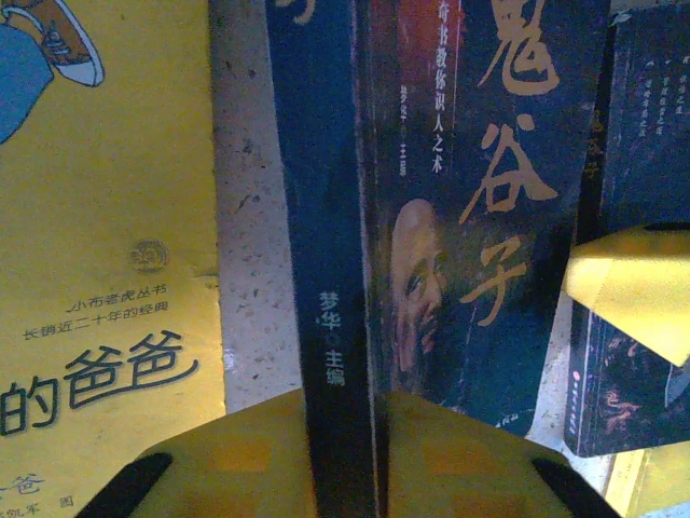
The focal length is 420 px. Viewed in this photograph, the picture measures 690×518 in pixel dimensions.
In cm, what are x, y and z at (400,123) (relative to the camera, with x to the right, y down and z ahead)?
(1.4, -3.4, 10.6)

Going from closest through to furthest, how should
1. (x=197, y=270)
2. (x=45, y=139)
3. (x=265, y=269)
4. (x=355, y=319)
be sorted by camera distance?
(x=355, y=319)
(x=45, y=139)
(x=197, y=270)
(x=265, y=269)

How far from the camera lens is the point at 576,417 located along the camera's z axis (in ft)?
0.702

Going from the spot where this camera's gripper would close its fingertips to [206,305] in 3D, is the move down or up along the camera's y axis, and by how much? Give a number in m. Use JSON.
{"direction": "up", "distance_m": 0.021}

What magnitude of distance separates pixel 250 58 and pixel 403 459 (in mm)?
110

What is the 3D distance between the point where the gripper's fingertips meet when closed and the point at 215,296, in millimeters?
53

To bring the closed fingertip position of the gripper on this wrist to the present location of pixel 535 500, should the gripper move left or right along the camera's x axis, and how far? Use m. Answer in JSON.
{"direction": "right", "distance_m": 0.023}

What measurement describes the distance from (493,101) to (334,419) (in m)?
0.100

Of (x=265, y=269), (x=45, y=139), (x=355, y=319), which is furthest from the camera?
(x=265, y=269)

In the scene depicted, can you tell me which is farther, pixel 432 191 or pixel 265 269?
pixel 265 269

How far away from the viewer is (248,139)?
0.125m

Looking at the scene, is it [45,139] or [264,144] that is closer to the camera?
[45,139]

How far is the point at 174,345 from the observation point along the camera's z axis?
12.0 centimetres

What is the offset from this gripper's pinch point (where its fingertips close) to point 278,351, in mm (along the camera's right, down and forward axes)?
(-25, -1, 56)

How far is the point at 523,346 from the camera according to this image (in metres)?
0.165

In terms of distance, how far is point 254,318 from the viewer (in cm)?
14.2

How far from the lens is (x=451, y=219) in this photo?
0.410 feet

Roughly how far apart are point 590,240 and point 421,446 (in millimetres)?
148

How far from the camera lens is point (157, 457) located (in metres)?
0.063

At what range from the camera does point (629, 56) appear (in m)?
0.154

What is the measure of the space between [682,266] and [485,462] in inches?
4.88

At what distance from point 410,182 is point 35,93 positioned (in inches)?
3.57

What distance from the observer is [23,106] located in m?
0.093

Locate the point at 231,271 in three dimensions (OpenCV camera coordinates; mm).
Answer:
(-36, 4, 134)

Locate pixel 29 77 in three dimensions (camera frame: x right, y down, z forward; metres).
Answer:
(-0.070, -0.040, 0.092)

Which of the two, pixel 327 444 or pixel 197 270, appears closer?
pixel 327 444

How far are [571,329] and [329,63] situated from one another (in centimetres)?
19.8
